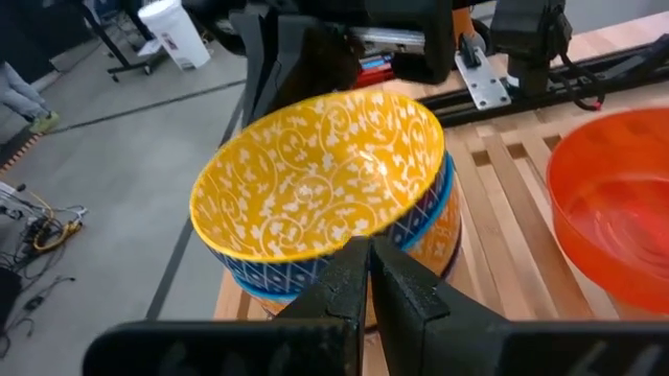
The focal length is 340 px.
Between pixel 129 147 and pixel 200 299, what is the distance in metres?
1.786

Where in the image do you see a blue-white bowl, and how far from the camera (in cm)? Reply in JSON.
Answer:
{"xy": [261, 265], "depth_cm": 12.3}

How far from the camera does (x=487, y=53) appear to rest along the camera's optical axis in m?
0.638

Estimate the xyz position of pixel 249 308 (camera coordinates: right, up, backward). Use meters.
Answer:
(-0.063, -0.084, -0.243)

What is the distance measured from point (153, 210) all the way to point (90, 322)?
69.9 cm

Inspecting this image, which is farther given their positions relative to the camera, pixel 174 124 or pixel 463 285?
pixel 174 124

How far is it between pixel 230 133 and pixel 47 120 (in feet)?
8.206

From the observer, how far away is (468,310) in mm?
61

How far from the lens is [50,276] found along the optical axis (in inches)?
76.96

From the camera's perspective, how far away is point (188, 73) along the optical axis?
11.046ft

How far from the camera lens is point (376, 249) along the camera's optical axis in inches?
3.72

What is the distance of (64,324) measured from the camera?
167.8cm

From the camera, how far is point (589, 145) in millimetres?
205

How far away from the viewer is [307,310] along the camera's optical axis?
6.1 cm

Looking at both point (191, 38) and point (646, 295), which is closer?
point (646, 295)

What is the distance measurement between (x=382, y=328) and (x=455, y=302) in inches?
1.16

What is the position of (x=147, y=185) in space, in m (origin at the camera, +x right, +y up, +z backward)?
(-1.290, 0.041, -2.291)

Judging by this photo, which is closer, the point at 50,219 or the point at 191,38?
the point at 50,219
